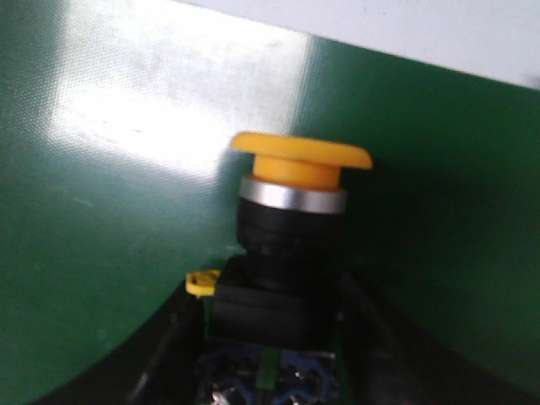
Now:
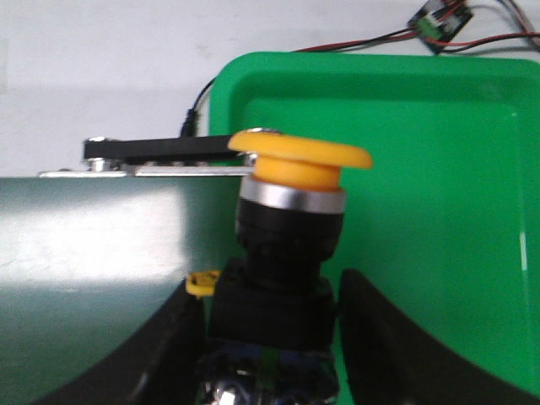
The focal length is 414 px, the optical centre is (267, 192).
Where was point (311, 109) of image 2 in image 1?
out of view
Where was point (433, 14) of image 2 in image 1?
out of view
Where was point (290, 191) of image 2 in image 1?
moved
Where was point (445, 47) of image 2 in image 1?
out of view
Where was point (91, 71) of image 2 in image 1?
out of view
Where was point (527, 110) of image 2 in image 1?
out of view
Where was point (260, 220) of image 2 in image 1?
moved
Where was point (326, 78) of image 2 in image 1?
out of view
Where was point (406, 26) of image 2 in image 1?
out of view
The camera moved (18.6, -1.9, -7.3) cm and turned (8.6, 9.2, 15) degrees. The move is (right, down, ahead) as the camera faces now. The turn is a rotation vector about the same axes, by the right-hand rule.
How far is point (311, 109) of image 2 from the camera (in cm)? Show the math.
Same point in image 1: out of view, so can't triangulate
Depth ≈ 31.2 cm
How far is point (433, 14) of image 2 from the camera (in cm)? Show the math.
Same point in image 1: out of view, so can't triangulate
Depth ≈ 32.3 cm
